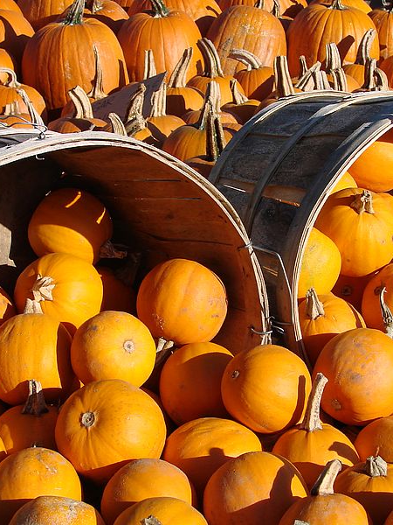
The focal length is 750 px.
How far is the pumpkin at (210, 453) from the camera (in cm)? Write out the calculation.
Endpoints: (182, 471), (244, 426)
True size ≈ 19.4 cm
Size in the image = sqrt((244 - 182)^2 + (471 - 426)^2) = 77 px
Depth = focal length * true size / size in the image = 750 * 19.4 / 77 = 189.0 cm
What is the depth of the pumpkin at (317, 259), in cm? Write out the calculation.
Endpoints: (314, 227), (301, 298)
True size ≈ 23.8 cm
Size in the image = sqrt((314 - 301)^2 + (298 - 227)^2) = 72 px
Depth = focal length * true size / size in the image = 750 * 23.8 / 72 = 247.9 cm
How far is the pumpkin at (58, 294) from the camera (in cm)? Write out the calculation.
Endpoints: (18, 276), (100, 311)
True size ≈ 27.6 cm
Size in the image = sqrt((100 - 18)^2 + (311 - 276)^2) = 89 px
Depth = focal length * true size / size in the image = 750 * 27.6 / 89 = 232.6 cm
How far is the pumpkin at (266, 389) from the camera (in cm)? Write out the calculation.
Endpoints: (221, 386), (311, 386)
True size ≈ 24.0 cm
Size in the image = 311 - 221 = 90 px
Depth = focal length * true size / size in the image = 750 * 24.0 / 90 = 200.0 cm
